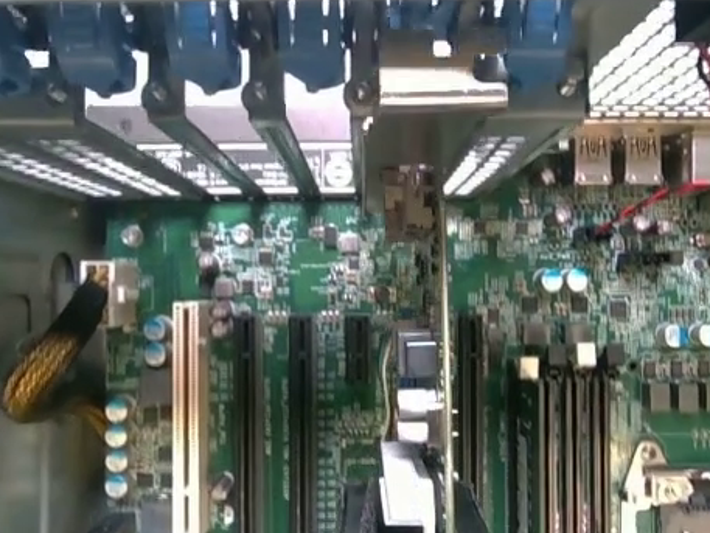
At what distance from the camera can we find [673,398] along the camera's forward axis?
8.76 inches

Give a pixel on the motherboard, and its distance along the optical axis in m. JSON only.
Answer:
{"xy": [297, 282], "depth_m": 0.231}

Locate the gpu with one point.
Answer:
(415,376)

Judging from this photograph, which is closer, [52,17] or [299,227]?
[52,17]

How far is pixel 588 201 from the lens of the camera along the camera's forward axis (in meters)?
0.230

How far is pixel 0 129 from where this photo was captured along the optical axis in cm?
12.7

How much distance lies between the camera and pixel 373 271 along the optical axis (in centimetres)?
23.1

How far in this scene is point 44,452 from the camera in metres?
0.201

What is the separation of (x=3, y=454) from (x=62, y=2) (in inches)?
5.80

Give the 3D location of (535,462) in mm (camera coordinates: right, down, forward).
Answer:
(66, 72, 221)

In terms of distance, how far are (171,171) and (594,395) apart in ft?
0.544

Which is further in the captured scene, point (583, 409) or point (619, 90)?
point (583, 409)

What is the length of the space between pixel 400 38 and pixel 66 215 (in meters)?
0.153

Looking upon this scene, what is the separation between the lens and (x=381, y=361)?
0.748ft

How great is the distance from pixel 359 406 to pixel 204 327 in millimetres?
64

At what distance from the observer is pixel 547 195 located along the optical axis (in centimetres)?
23.0

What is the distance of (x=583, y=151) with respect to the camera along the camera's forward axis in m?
0.215

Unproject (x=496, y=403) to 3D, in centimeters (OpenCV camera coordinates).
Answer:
(5.3, 5.1, 22.8)

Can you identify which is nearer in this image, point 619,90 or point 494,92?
point 494,92
